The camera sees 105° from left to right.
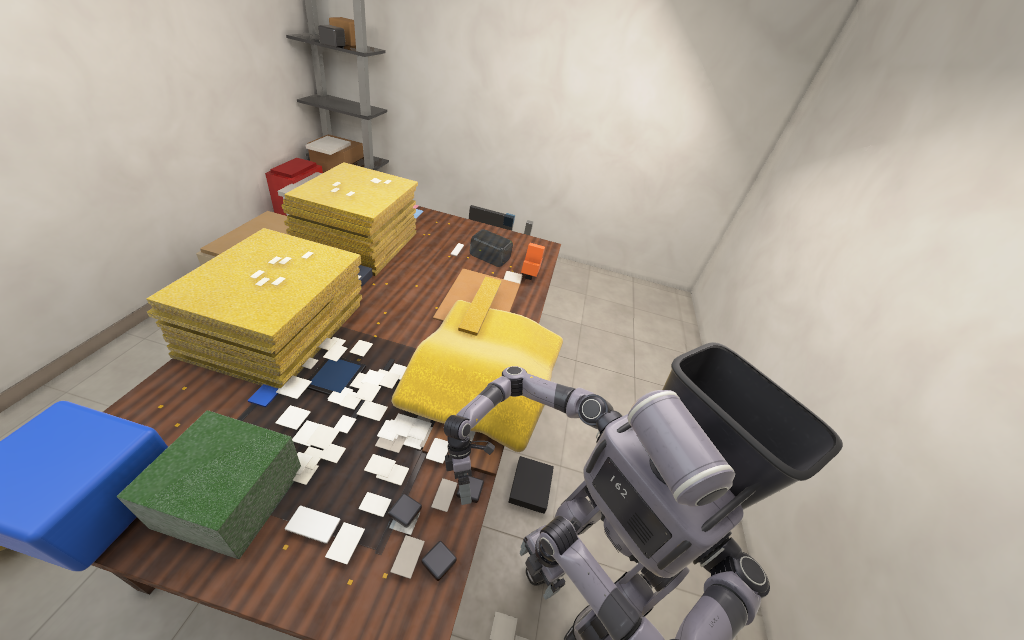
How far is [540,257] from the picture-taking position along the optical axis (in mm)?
2211

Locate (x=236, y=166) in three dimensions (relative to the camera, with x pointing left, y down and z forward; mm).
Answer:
(2069, -1153, 2961)

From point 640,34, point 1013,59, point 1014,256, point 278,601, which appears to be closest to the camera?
point 278,601

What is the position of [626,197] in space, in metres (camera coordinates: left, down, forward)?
(-1.043, -1.116, 3.593)

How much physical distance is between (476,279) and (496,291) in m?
0.225

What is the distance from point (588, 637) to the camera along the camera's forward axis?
4.359ft

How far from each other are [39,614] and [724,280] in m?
4.246

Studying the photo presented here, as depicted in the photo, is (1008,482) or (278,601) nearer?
(278,601)

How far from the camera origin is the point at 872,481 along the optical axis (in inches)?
59.88

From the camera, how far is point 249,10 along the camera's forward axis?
271.7cm

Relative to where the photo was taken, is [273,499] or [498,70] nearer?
[273,499]

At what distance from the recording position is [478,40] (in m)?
3.115

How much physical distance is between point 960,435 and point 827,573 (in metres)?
0.754

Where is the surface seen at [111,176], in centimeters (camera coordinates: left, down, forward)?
(222.3, -79.7, 218.9)

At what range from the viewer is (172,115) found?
95.06 inches

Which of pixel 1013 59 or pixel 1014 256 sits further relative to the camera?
pixel 1013 59

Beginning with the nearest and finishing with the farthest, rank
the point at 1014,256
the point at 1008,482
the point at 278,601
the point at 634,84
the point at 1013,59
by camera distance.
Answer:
1. the point at 278,601
2. the point at 1008,482
3. the point at 1014,256
4. the point at 1013,59
5. the point at 634,84

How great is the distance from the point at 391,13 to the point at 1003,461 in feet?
13.830

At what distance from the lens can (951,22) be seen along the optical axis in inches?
69.16

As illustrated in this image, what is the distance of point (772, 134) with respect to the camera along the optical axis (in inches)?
120.28

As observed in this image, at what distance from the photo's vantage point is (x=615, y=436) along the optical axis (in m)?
1.025

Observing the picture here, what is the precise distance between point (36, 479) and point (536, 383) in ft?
4.112

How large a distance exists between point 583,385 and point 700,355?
171.4cm
